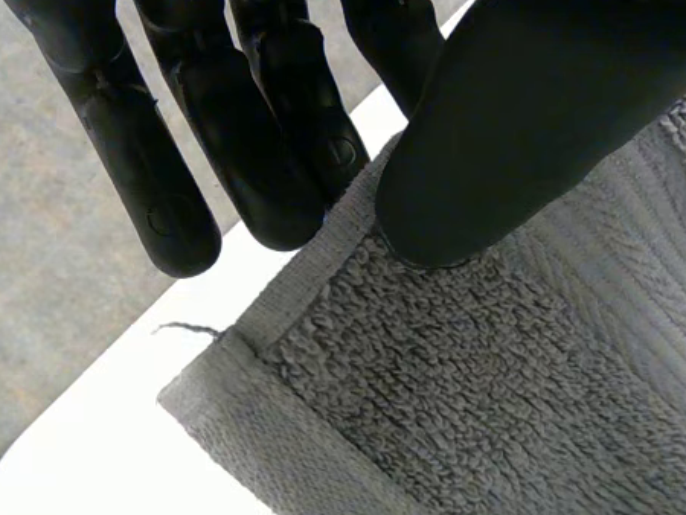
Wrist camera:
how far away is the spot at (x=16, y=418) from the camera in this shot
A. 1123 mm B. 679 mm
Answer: B. 679 mm
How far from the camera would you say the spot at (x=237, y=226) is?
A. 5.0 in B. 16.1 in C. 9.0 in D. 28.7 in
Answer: D. 28.7 in
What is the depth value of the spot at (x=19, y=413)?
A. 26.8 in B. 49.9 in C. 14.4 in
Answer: A. 26.8 in
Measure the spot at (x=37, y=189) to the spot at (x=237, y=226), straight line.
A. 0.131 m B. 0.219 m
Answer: B. 0.219 m
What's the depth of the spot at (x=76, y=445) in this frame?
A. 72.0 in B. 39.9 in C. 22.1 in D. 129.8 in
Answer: C. 22.1 in
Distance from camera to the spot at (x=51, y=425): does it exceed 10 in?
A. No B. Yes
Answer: B. Yes
